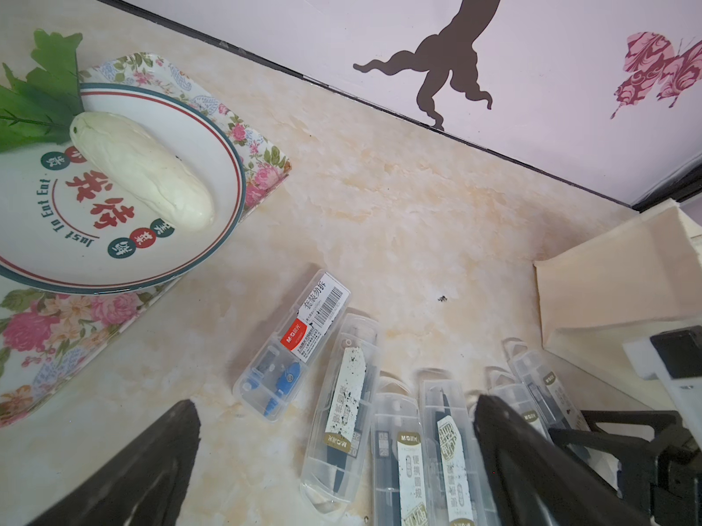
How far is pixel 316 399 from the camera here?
247mm

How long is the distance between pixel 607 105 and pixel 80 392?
0.79 metres

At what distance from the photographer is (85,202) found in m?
0.22

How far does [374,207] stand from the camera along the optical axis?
0.36 meters

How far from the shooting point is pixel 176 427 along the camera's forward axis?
0.08 metres

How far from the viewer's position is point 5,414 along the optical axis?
0.535ft

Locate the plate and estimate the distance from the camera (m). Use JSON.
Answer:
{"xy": [191, 150], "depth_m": 0.277}

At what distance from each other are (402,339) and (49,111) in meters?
0.36

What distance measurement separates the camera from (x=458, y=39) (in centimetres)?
43.4

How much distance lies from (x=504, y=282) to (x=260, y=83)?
1.336 ft

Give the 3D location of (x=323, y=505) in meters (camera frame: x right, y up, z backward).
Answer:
(-0.020, -0.163, -0.216)

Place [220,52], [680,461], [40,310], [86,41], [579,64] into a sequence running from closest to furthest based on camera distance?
[40,310], [680,461], [86,41], [220,52], [579,64]

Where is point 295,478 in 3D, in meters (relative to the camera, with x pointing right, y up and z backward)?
(-0.041, -0.146, -0.217)

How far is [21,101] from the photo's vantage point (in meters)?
0.21

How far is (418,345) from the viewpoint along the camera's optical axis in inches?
12.09

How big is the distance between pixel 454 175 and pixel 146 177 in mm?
409

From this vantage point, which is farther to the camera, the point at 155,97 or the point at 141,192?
the point at 155,97

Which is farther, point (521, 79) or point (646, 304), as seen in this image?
point (521, 79)
